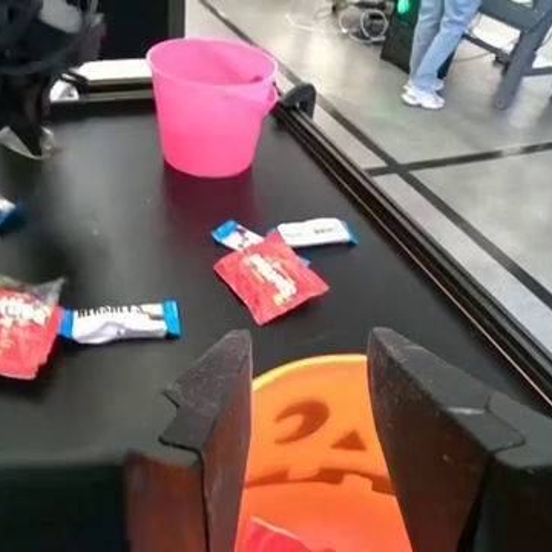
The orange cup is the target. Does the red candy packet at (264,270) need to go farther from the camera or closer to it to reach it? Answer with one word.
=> closer
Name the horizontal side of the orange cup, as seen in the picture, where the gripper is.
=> left
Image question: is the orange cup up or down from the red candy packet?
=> down
